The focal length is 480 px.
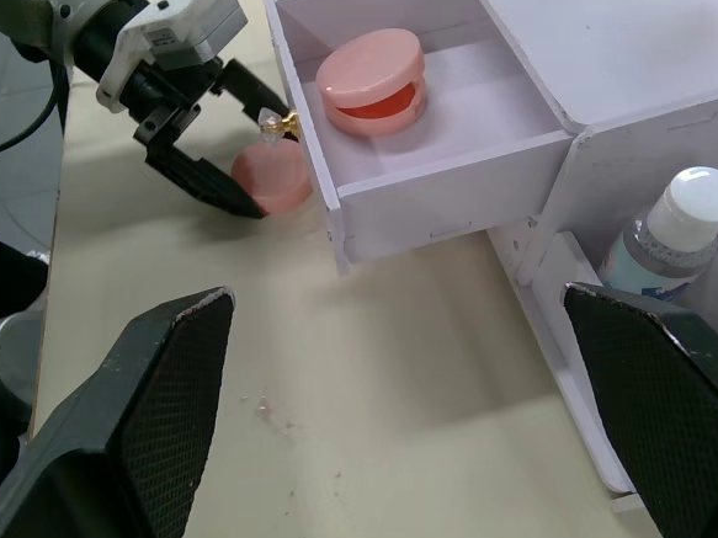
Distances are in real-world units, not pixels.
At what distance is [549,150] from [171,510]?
16.7 cm

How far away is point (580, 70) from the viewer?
18.9cm

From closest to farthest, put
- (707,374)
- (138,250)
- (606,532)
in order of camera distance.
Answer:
(707,374) < (606,532) < (138,250)

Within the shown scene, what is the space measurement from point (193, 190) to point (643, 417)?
270mm

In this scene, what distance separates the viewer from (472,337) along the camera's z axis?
0.261 metres

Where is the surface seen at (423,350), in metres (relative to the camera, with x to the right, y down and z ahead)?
(0.034, 0.043, 0.260)

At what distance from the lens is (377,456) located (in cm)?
23.5

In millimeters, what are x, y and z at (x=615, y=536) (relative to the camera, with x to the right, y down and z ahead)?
(112, 117, 212)

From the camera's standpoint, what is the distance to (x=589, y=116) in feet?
0.577

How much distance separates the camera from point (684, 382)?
67 mm

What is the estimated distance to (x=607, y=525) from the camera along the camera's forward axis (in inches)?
8.43

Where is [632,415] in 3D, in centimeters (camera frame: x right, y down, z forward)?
(4.5, 2.4, 7.9)

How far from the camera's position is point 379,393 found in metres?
0.250

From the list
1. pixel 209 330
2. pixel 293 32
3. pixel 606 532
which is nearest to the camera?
pixel 209 330

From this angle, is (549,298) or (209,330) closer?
(209,330)

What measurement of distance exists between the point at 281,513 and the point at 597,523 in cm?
14.2

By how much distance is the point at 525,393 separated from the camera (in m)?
0.245

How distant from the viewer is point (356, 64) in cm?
23.0

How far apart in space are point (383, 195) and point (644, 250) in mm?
104

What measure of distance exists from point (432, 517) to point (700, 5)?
10.05 inches

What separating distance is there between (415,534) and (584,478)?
0.270 feet

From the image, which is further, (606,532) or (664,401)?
(606,532)

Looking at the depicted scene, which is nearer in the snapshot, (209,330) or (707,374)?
(707,374)
